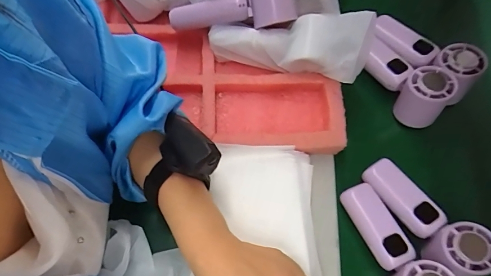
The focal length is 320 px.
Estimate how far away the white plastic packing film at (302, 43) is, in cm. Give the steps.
Edge pixels: (210, 47), (373, 37)
Actual size ≈ 20.1 cm
Size in pixels = sqrt((373 - 210)^2 + (47 - 37)^2) = 163 px
Distance = focal length * actual size / size in pixels = 320 * 20.1 / 163 = 39.5 cm
